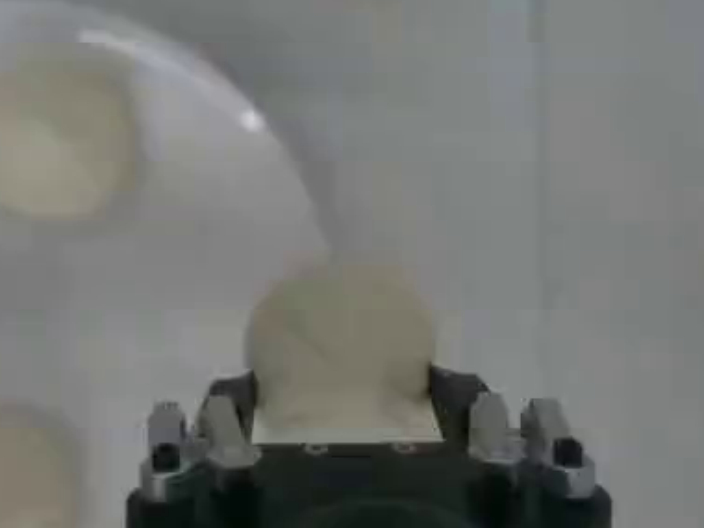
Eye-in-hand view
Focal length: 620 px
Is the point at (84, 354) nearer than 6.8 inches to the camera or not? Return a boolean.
False
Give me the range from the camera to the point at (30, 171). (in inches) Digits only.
12.0
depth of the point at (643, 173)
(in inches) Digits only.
16.9
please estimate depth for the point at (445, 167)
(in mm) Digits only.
406
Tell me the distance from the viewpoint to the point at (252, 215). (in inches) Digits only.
13.8
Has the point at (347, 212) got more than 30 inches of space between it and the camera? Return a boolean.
False
